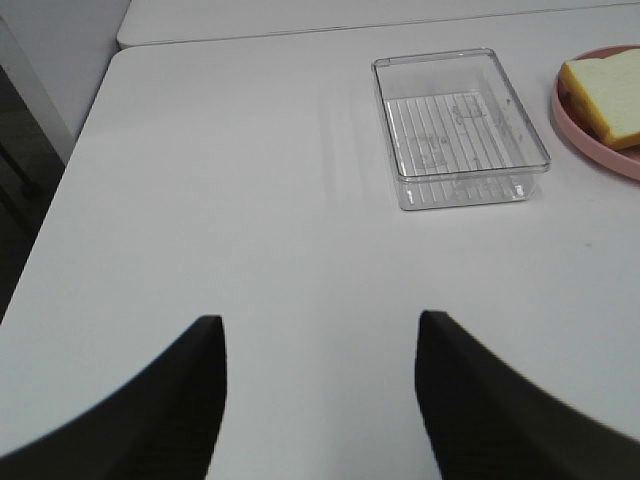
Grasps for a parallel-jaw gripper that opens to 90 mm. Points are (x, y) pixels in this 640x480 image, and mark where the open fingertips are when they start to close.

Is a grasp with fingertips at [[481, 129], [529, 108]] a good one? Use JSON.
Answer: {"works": true}

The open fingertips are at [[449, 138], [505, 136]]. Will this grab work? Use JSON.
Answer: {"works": false, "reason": "too_narrow"}

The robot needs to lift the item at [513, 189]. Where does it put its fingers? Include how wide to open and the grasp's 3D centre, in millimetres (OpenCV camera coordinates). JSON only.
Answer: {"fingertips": [[481, 125], [534, 119]], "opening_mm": 55, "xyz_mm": [195, -98, 510]}

